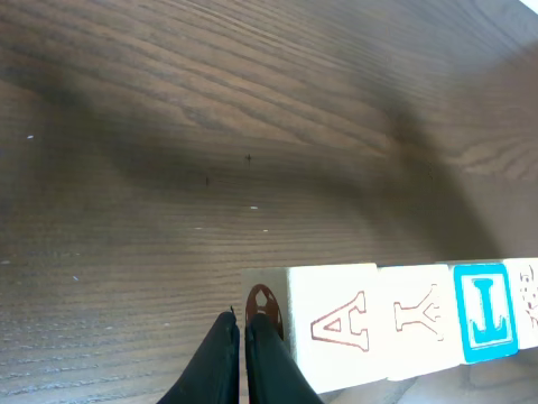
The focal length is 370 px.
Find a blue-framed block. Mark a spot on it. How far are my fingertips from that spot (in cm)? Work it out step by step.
Where the fingertips would meet: at (241, 331), depth ~ 9.5 cm
Blue-framed block: at (487, 321), depth ~ 12.5 cm
Forward = object depth - fingertip depth = 12.5 - 9.5 = 3.0 cm
Right of the fingertips ~ 8.5 cm
Down from the fingertips ~ 0.8 cm
Straight-line distance = sqrt(forward**2 + right**2 + down**2) = sqrt(3.0**2 + 8.5**2 + 0.8**2) = 9.0 cm
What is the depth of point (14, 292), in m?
0.17
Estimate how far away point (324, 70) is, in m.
0.32
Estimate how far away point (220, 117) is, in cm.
25.2
